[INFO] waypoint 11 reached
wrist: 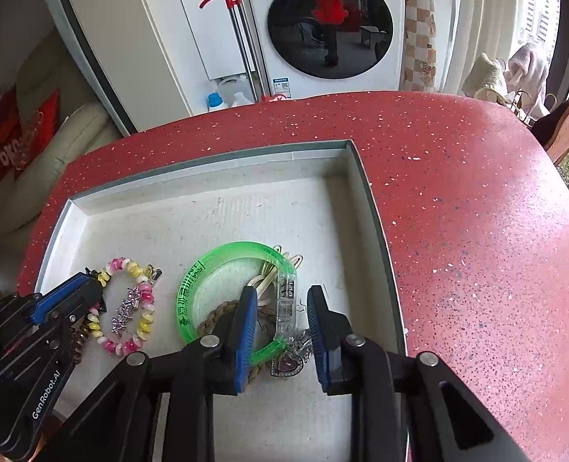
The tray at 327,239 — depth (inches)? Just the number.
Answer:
6.4
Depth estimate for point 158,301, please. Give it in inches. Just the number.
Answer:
6.1
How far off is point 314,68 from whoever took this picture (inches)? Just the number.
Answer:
34.5
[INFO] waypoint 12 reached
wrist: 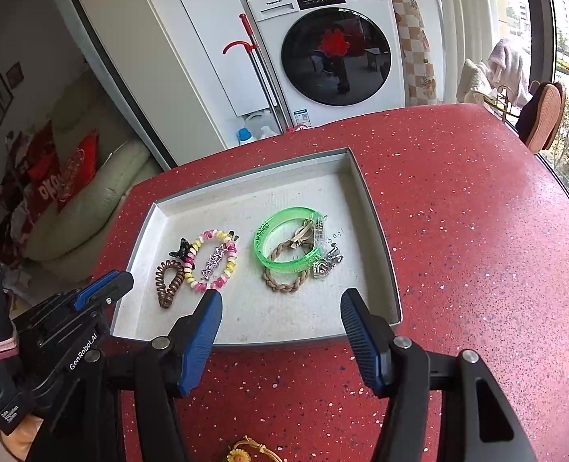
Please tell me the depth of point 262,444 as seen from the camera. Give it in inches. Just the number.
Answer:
5.7
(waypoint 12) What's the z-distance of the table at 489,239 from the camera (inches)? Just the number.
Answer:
7.4
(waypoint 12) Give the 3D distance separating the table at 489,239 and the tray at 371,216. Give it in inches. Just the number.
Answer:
5.2
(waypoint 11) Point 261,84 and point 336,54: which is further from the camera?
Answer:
point 261,84
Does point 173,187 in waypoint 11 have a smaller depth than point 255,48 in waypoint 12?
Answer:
yes
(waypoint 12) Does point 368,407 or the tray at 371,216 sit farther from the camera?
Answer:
tray at 371,216
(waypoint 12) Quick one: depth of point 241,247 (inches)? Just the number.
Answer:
10.8
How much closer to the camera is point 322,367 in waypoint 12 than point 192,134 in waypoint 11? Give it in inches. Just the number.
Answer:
3.5
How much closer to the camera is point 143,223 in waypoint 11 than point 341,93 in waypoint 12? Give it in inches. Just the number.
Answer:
32.5
